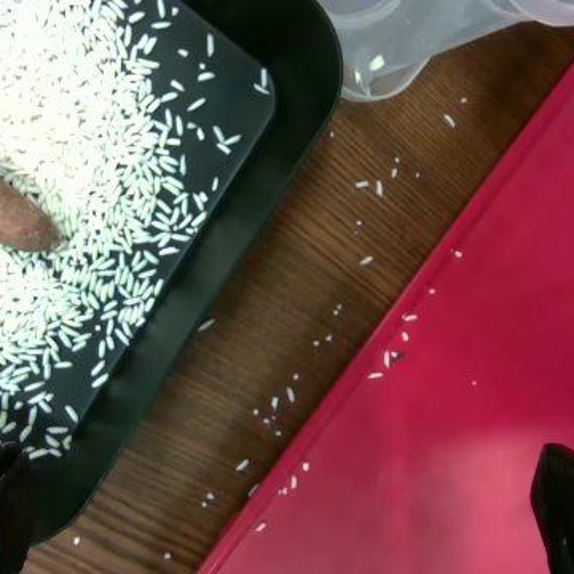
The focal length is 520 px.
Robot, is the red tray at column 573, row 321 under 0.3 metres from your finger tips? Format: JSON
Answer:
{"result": true}
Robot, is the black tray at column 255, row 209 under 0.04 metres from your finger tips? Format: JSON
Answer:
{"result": false}
